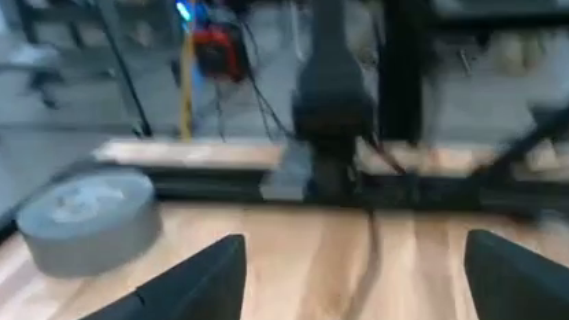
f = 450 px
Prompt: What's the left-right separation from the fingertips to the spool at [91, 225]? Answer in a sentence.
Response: Seen from the wrist camera, the spool at [91, 225] is offset from the fingertips by 23.9cm left.

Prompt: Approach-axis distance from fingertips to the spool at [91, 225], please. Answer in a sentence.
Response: Along the gripper's pointing direction, the spool at [91, 225] lies ahead of the fingertips by 29.6cm.

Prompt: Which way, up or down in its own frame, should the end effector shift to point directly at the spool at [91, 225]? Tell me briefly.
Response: Move the gripper down.

